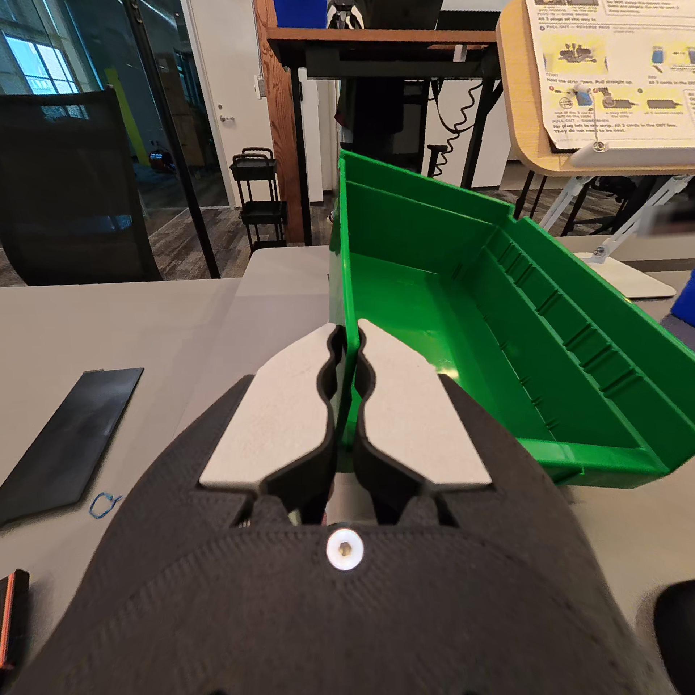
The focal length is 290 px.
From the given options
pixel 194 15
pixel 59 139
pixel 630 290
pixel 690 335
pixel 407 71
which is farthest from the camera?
pixel 194 15

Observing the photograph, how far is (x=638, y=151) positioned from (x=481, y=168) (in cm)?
485.7

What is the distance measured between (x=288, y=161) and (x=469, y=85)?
8.117 feet

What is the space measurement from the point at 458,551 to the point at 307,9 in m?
1.722

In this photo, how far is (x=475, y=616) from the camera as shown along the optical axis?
0.137 ft

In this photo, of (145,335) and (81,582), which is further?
(145,335)

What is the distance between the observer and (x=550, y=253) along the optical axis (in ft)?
0.851

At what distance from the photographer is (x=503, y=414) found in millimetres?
234

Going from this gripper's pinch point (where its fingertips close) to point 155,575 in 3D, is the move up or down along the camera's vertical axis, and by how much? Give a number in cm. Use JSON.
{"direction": "down", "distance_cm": 4.7}

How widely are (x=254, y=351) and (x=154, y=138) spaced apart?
569.1 centimetres

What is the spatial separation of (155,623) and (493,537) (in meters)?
0.056

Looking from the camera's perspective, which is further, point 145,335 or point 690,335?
point 145,335

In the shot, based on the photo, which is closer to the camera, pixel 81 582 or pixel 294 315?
pixel 81 582

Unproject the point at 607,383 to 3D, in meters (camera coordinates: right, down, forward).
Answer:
(0.175, 0.024, 0.196)

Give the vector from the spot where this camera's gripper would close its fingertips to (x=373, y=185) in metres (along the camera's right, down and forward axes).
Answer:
(0.027, -0.160, 0.167)

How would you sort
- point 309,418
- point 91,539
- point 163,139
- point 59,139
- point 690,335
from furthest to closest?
point 163,139, point 59,139, point 690,335, point 91,539, point 309,418

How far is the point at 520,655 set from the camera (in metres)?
0.039

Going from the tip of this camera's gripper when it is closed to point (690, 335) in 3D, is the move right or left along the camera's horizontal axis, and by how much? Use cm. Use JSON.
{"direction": "right", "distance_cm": 40.4}

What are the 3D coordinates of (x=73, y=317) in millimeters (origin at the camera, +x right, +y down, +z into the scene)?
(-456, -49, 486)

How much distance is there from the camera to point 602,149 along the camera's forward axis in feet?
1.043

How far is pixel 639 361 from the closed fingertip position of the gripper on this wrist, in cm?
19.0

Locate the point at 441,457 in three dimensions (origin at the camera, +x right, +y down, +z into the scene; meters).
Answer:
(0.022, 0.026, 0.068)

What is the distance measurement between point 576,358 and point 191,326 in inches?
19.31

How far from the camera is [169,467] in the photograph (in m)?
0.066

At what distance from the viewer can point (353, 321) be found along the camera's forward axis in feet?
0.398

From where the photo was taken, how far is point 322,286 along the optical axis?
0.454 metres

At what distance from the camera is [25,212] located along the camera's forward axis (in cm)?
75.1
